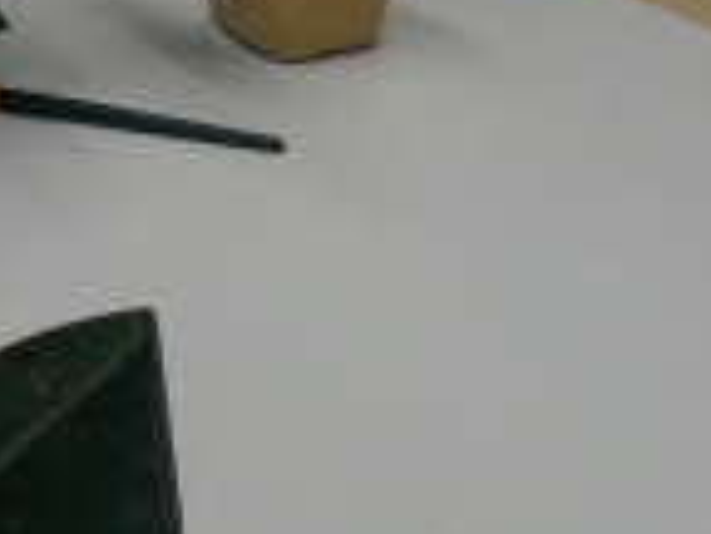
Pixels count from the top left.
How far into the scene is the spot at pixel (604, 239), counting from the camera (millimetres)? ~353 millimetres
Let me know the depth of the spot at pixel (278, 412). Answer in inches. ~11.2 inches
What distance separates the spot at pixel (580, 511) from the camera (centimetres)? ~25.1 centimetres
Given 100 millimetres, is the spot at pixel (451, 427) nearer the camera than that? no
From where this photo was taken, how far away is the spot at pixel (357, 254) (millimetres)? ~348 millimetres
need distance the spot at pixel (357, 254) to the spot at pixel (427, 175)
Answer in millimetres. ~58 millimetres
